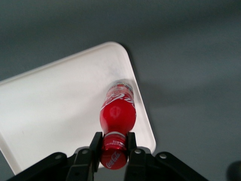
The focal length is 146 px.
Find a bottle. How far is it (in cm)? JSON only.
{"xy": [118, 115], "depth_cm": 18.1}
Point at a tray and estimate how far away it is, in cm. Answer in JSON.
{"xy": [57, 102], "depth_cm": 32.9}
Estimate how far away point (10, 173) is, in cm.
39.1
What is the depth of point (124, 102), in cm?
20.1
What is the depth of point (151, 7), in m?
0.269
